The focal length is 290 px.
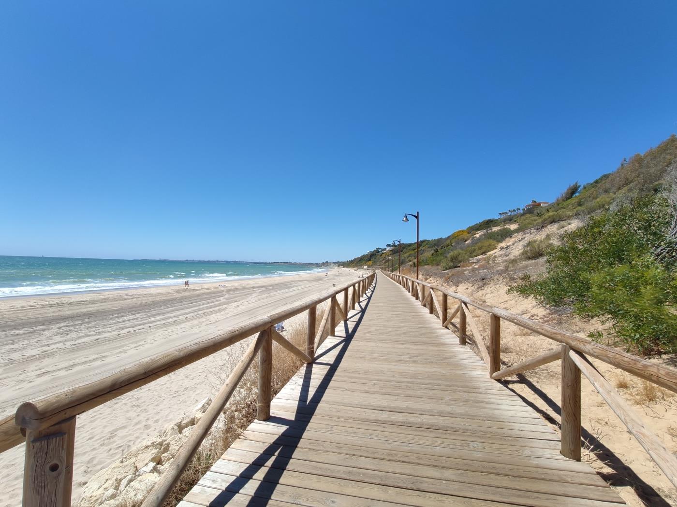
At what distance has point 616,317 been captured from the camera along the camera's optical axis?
4.20m

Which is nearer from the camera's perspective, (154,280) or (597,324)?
(597,324)

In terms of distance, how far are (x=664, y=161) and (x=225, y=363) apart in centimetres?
1839

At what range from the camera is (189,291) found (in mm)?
22734

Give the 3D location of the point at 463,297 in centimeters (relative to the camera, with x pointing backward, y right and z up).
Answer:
(-524, 223, -79)

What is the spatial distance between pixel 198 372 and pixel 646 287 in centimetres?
816

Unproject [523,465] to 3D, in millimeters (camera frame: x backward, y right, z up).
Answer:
(-2176, 1379, -1580)

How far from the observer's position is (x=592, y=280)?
485 cm

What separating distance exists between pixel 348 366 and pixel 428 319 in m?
4.27

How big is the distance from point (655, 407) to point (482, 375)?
1623 mm

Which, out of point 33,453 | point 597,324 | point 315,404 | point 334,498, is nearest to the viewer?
point 33,453

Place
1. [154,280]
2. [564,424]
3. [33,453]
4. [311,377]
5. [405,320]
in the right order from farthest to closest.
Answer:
[154,280] > [405,320] > [311,377] > [564,424] > [33,453]

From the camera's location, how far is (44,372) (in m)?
6.77

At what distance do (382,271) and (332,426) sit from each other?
163 feet

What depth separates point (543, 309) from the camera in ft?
24.4

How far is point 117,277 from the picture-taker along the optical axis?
35.8 meters

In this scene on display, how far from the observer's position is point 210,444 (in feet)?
9.78

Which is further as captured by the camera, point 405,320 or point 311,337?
point 405,320

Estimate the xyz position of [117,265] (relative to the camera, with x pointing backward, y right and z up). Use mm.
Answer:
(-76188, -57606, -3211)

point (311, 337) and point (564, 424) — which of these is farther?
point (311, 337)

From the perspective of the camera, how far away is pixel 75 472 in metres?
3.80

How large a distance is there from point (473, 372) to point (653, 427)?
1715 mm

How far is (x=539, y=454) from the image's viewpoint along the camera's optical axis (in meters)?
2.30
